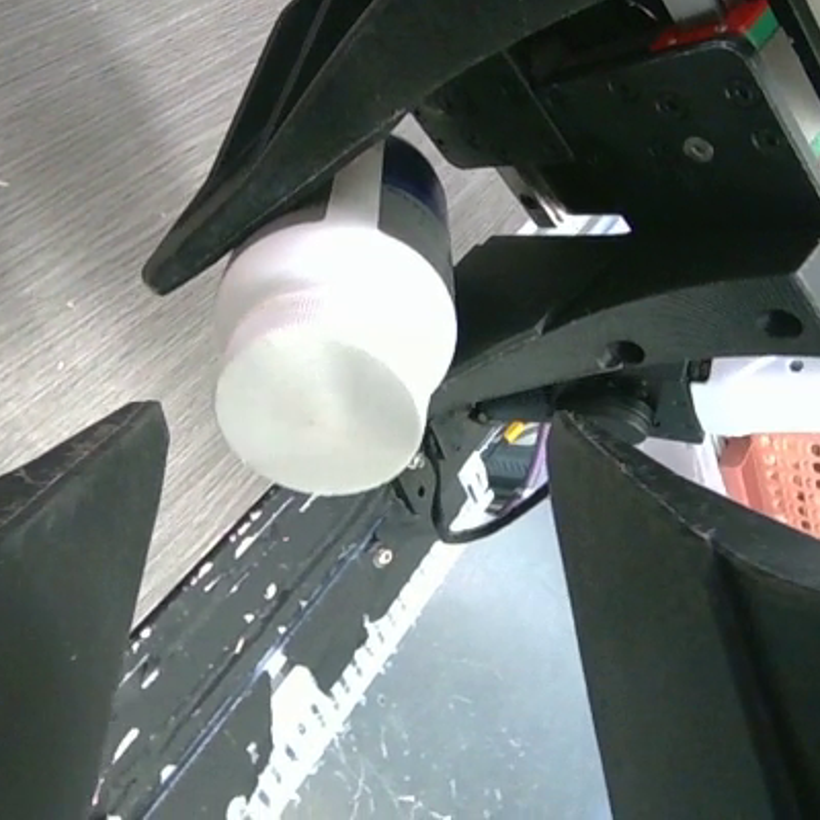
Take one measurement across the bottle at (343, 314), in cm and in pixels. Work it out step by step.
True size ≈ 4.7 cm
Edge pixels: (216, 312), (455, 317)
Apparent size = √((455 − 216)² + (317 − 312)²) = 239 px
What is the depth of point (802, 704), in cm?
6.3
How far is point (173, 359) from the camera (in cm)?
33.9
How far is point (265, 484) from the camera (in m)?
0.375
